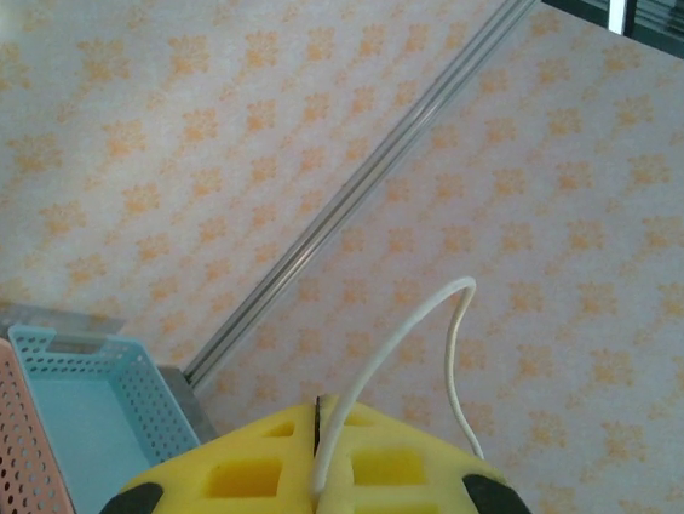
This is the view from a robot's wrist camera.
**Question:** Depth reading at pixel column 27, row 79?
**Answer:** Estimated at 43.2cm.

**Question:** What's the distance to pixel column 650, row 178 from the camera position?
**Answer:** Maybe 69.1cm.

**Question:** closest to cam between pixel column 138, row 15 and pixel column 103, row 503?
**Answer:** Pixel column 138, row 15 is nearer the lens.

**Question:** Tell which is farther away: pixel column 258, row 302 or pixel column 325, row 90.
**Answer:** Pixel column 258, row 302 is deeper.

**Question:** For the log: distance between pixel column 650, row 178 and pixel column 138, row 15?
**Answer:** Somewhere around 69.5cm.

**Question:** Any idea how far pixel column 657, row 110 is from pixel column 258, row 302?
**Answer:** Best guess: 71.5cm.

